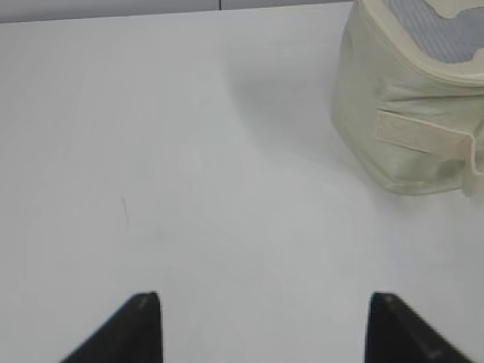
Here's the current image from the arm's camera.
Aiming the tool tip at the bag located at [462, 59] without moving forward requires 16 cm right and 1 cm up.
